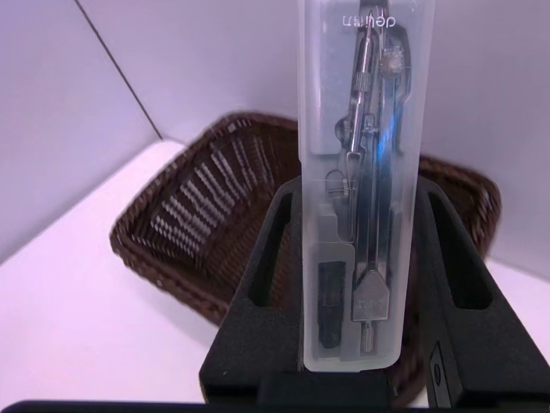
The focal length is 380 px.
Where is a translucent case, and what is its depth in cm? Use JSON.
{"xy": [366, 32], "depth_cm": 9.6}
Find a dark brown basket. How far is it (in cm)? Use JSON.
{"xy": [215, 187], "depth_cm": 41.6}
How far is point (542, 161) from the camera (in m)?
0.263
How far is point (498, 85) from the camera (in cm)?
24.3
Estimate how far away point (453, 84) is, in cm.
26.0
